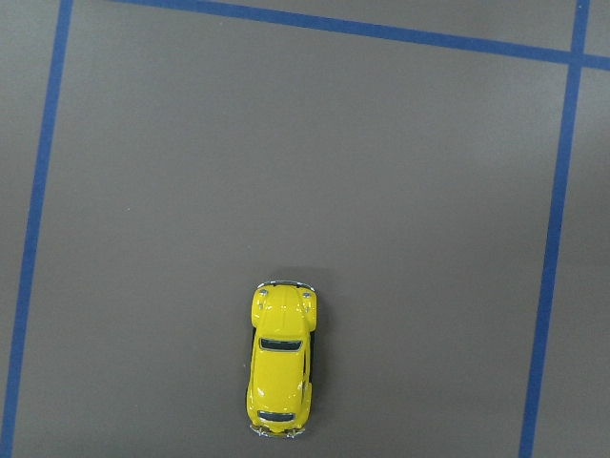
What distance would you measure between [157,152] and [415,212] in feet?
0.67

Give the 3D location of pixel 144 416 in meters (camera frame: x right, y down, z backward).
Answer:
(-0.125, 0.144, -0.343)

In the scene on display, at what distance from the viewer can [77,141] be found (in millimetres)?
341

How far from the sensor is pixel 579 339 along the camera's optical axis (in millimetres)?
343

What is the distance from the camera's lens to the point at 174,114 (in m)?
0.34

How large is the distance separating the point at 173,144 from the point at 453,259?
233mm

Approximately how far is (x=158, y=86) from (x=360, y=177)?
0.17 metres

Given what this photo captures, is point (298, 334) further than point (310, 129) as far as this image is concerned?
No

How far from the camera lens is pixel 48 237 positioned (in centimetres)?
34.1

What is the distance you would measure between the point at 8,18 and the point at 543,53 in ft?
1.36

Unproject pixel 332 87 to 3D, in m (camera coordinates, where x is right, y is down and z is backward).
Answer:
(0.021, -0.111, -0.341)

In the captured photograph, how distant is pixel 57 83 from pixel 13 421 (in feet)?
0.87

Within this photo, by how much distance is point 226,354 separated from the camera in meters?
0.34

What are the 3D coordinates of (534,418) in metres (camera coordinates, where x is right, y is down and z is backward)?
(0.178, 0.146, -0.343)

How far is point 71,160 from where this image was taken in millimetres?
341

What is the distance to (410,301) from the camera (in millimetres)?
343

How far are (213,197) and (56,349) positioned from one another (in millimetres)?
170

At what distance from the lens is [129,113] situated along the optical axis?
1.119ft

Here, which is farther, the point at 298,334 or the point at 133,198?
the point at 133,198

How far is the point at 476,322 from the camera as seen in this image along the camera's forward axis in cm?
34.3
